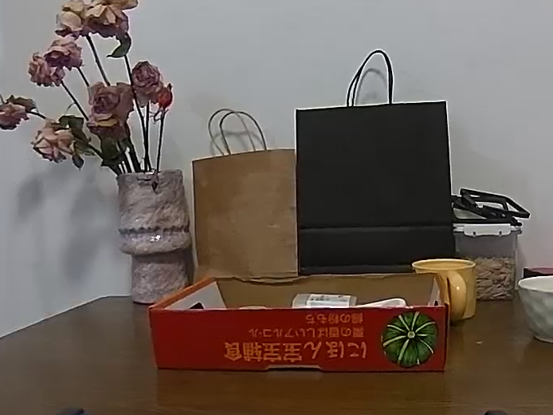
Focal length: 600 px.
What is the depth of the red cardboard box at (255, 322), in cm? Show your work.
Real span: about 32.8 cm
Edges: (150, 322), (448, 322)
Span in pixels = 448 - 150 = 298 px
Depth = focal length * real span / span in pixels = 600 * 32.8 / 298 = 66.0 cm
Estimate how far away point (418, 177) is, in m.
0.932
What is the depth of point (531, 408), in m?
0.488
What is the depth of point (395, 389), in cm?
56.8
